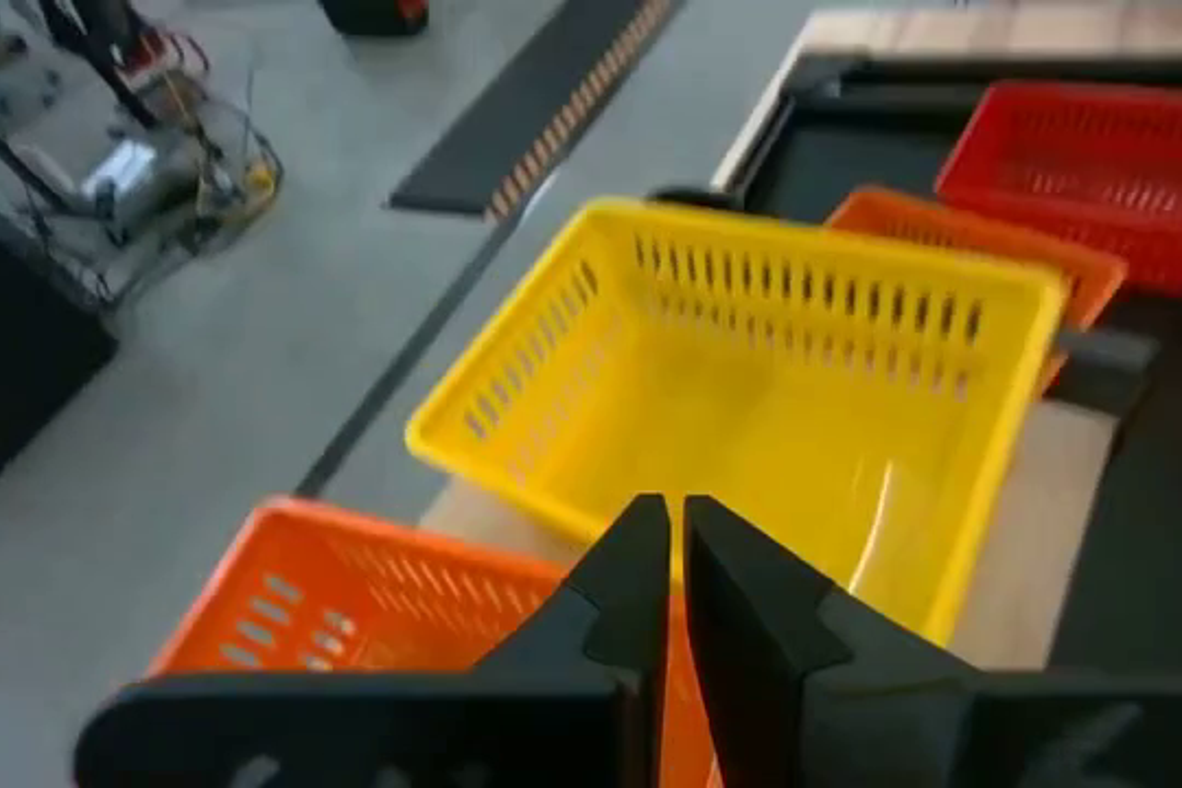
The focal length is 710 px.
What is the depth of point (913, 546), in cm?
20.9
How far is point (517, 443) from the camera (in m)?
0.242
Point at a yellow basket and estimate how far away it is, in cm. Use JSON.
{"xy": [780, 416], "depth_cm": 24.9}
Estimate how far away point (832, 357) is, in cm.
23.9
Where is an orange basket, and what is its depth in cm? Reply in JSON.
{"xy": [331, 603], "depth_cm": 21.9}
